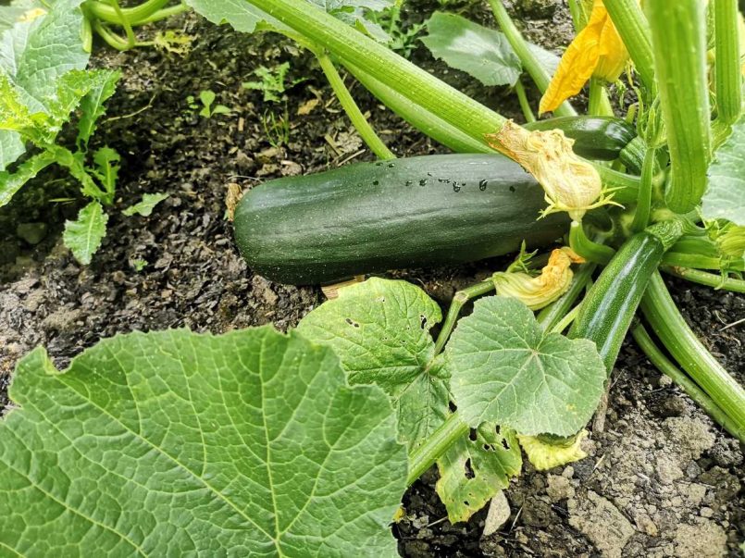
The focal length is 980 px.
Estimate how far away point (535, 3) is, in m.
1.10
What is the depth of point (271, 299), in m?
0.95
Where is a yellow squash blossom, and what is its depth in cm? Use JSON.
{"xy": [552, 167], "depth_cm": 75.8}
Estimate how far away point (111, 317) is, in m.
0.93
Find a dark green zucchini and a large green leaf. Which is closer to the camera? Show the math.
Dark green zucchini: pixel (391, 218), depth ≈ 87.8 cm
Large green leaf: pixel (387, 348), depth ≈ 78.8 cm
Compare the depths: 78.8 < 87.8
Closer: large green leaf
